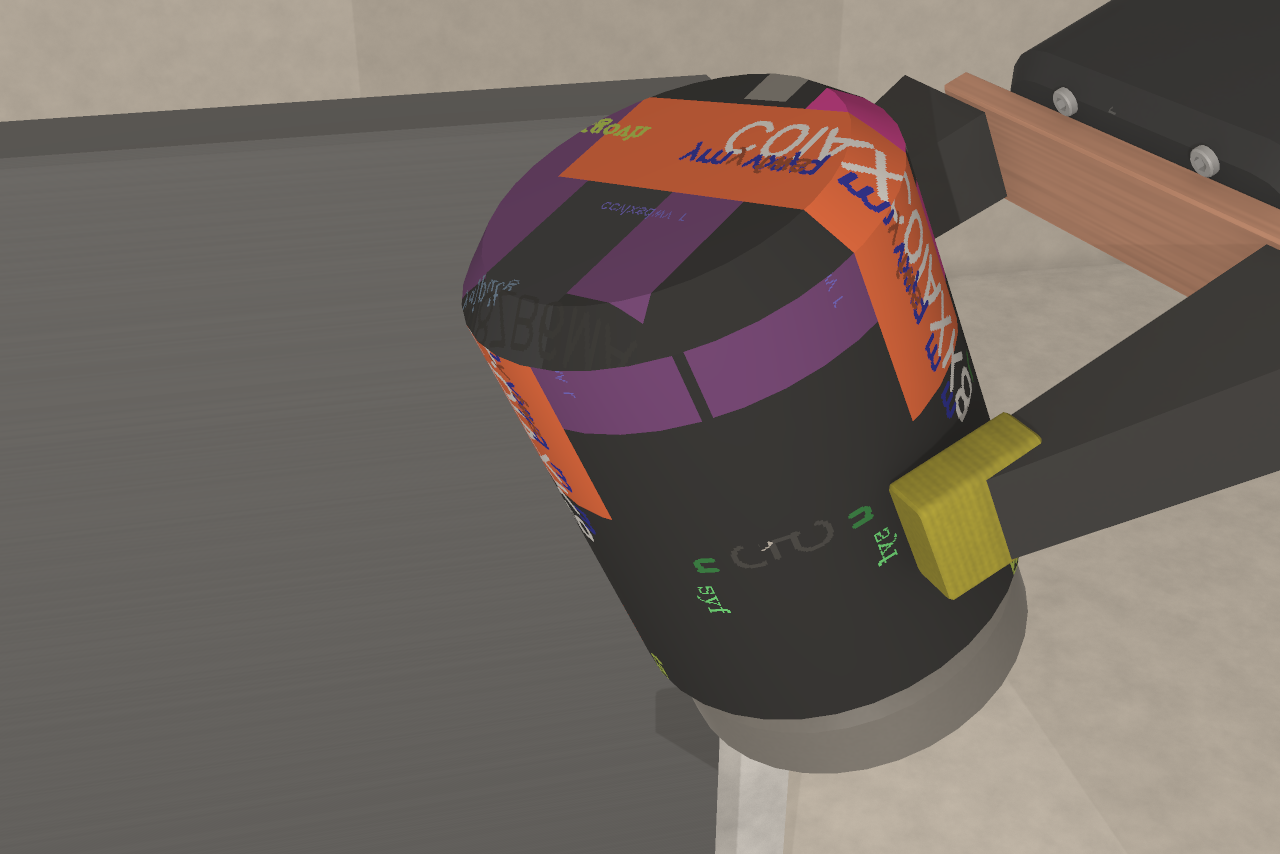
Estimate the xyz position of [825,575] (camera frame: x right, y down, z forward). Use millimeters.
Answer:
(26, 21, 212)

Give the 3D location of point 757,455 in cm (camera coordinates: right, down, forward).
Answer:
(1.6, 0.4, 19.8)

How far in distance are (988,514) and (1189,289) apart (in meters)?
0.064

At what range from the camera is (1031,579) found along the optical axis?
87.39 inches

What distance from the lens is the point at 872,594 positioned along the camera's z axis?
216mm

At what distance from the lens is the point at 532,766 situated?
3.137 ft

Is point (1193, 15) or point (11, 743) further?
point (11, 743)

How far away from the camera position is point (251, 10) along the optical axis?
103.64 inches

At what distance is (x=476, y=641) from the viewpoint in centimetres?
89.7

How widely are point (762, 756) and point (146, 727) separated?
706 mm

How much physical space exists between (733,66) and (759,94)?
2.707 metres

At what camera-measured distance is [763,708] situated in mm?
233

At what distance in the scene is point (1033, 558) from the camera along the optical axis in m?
2.267

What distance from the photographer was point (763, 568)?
0.692ft

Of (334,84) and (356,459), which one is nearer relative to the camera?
(356,459)

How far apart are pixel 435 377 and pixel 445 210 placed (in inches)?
3.77
